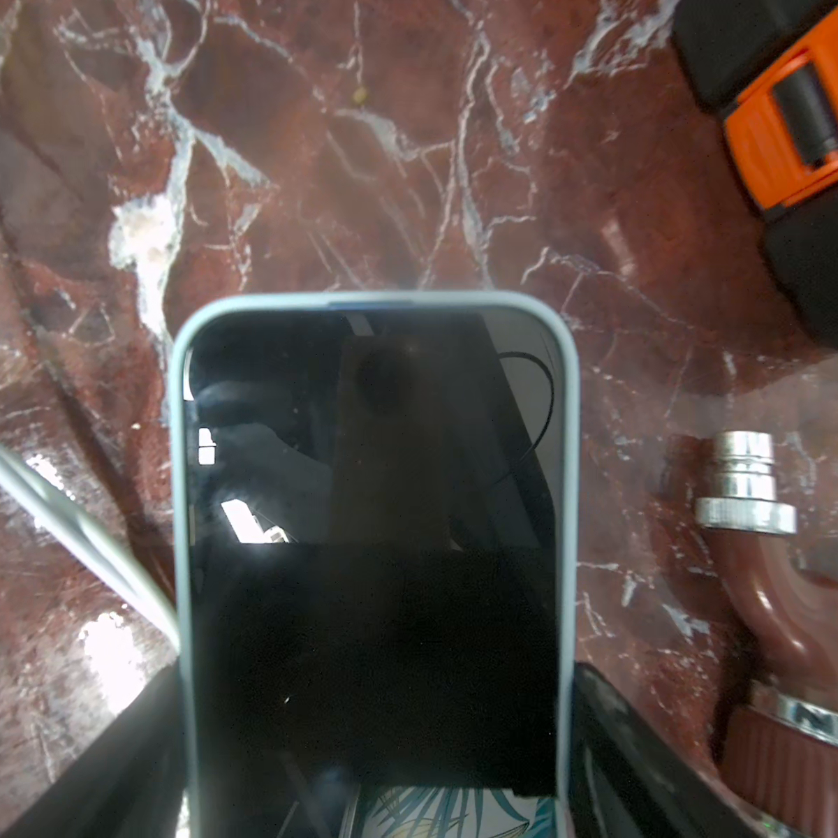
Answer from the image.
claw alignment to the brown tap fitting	Right: 111 millimetres; down: 41 millimetres
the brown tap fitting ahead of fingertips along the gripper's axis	7 millimetres
